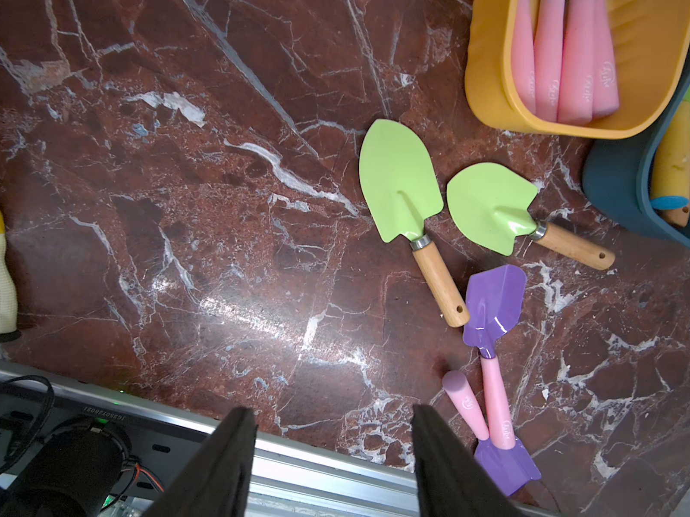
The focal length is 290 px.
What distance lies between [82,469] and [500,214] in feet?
1.424

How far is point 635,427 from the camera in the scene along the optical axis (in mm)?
446

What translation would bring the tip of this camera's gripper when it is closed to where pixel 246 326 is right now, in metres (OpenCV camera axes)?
(-0.088, 0.010, 0.172)

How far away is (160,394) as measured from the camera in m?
0.261

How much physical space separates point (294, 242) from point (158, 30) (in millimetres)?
177

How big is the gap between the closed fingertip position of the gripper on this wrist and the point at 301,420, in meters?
0.239

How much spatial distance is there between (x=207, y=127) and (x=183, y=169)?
3.7 centimetres

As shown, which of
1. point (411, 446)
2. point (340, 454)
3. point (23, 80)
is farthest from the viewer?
point (411, 446)

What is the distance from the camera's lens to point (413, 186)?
0.902 feet

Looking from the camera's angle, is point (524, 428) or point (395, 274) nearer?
point (395, 274)

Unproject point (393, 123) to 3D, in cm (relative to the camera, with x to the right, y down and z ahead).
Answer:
(4.2, -11.0, 25.5)

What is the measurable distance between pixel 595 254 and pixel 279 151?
0.328 metres

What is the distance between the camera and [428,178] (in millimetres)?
276

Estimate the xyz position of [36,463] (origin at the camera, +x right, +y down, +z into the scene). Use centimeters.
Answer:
(-23.6, 14.7, 21.0)

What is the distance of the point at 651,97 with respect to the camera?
0.252 metres

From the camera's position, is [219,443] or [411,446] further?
[411,446]

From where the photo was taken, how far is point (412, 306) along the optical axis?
30.8 cm

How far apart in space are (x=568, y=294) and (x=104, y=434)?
497mm

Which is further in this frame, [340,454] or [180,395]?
[340,454]

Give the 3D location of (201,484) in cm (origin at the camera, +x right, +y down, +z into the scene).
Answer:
(-3.2, 4.6, 6.2)

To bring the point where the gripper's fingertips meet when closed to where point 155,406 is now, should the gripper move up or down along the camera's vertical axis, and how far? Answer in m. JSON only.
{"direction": "down", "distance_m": 0.078}

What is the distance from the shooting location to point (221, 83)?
0.221 meters

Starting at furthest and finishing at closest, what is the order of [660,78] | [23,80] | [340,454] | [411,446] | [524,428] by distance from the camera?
[524,428] > [411,446] > [340,454] > [660,78] > [23,80]

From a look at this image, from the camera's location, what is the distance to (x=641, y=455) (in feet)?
1.521

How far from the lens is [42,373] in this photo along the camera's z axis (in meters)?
0.232

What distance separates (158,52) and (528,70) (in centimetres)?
29.5

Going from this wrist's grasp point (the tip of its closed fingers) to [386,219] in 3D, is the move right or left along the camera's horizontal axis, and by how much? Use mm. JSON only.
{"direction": "right", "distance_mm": 42}
